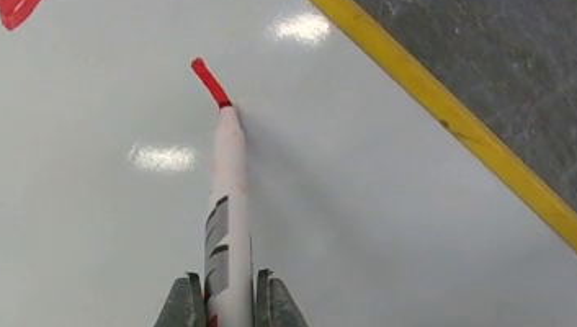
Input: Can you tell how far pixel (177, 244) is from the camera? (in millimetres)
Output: Roughly 203 mm
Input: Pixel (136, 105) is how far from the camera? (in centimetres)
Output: Roughly 18.8 cm
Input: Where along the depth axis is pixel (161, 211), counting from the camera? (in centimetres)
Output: Roughly 20.0 cm
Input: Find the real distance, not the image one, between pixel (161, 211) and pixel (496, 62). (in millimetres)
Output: Roughly 266 mm
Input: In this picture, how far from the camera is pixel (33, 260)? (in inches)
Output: Roughly 8.5 in
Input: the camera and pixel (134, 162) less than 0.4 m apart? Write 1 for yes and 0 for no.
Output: 1
